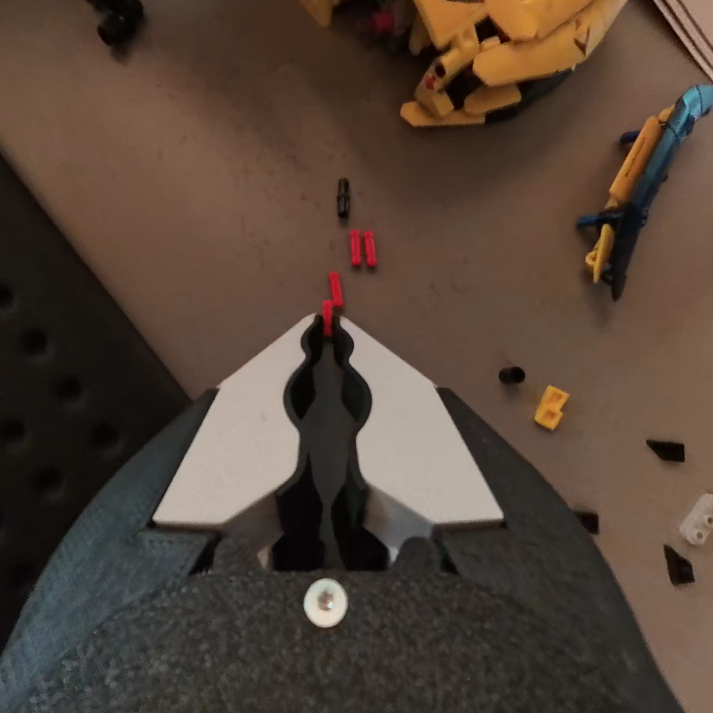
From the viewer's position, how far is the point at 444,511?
0.219 ft

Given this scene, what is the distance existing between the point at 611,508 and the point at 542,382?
60 mm

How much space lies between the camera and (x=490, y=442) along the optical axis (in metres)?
0.082

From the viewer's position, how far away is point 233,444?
7.7 centimetres

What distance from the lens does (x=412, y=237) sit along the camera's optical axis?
164mm

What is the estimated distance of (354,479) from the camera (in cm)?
7.2

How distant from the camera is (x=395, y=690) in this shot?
4.2cm

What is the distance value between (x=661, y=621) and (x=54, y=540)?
23.9 centimetres

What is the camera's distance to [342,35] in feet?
0.555

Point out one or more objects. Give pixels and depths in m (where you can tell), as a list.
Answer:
- small black pin [343, 197]: 0.157 m
- little yellow block [552, 407]: 0.159 m
- grey table [229, 155]: 0.157 m
- thin red pin [326, 317]

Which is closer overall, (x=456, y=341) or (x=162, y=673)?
(x=162, y=673)

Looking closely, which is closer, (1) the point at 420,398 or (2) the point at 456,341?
(1) the point at 420,398

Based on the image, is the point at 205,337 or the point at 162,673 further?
the point at 205,337

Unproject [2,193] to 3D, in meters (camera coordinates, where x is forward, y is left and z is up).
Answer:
(0.131, 0.141, 0.065)

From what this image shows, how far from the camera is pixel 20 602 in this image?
0.112 meters

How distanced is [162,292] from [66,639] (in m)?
0.129

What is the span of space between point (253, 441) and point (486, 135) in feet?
0.579

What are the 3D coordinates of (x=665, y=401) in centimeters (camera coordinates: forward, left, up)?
(16.9, -13.7, -2.0)
